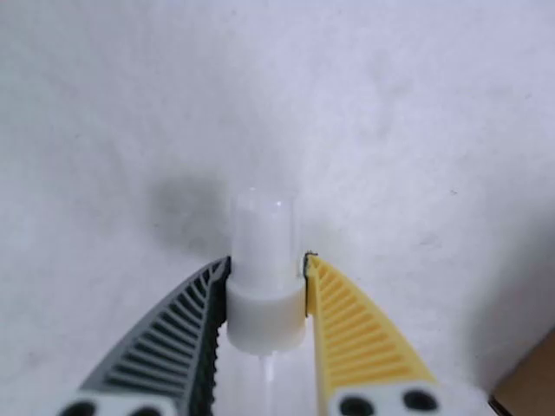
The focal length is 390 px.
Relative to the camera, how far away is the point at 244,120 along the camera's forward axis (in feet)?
0.45

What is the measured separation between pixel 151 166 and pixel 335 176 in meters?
0.07

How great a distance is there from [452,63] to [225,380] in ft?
0.50

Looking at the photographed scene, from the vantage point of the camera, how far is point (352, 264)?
154 mm

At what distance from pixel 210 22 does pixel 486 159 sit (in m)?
0.11

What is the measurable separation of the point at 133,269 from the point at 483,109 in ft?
0.47

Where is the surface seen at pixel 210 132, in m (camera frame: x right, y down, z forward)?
(-0.024, -0.028, 0.137)

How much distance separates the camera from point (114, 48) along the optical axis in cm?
12.9

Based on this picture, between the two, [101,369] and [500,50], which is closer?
[101,369]

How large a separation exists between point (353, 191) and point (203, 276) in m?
0.06

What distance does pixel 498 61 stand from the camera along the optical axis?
0.479 feet

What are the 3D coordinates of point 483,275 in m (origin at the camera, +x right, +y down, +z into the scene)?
(0.084, 0.026, 0.160)

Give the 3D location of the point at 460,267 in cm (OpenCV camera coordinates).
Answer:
(7.3, 2.3, 15.8)

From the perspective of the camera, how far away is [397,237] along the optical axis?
153 millimetres

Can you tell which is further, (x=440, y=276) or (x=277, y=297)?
(x=440, y=276)

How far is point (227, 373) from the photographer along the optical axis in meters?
0.16

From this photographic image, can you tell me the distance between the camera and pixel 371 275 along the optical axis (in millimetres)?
155

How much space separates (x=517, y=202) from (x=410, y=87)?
0.06 metres

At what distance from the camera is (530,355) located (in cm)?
17.2

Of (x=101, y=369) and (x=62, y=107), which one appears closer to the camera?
(x=101, y=369)

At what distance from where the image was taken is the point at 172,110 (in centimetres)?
13.4
